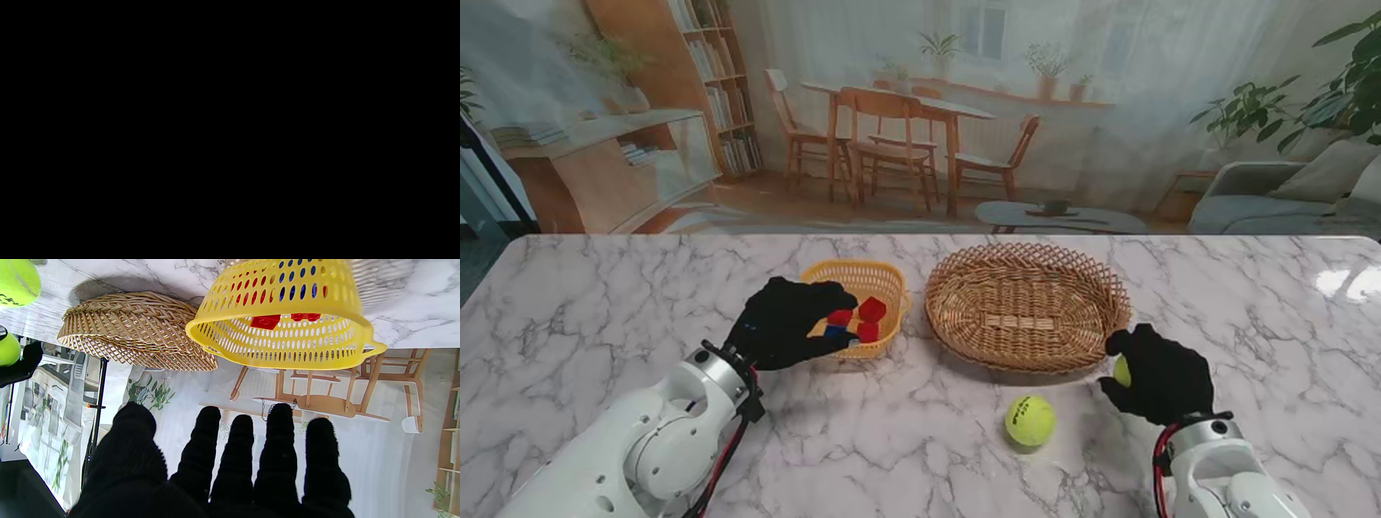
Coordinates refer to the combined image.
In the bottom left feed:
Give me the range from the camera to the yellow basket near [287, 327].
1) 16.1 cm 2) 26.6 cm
2
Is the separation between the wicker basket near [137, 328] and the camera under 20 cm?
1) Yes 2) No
2
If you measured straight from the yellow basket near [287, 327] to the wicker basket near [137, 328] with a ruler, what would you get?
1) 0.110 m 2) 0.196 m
2
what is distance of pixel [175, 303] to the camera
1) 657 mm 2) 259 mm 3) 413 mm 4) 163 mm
2
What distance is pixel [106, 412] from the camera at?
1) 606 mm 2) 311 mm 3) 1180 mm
3
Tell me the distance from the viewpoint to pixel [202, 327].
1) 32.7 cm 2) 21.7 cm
2
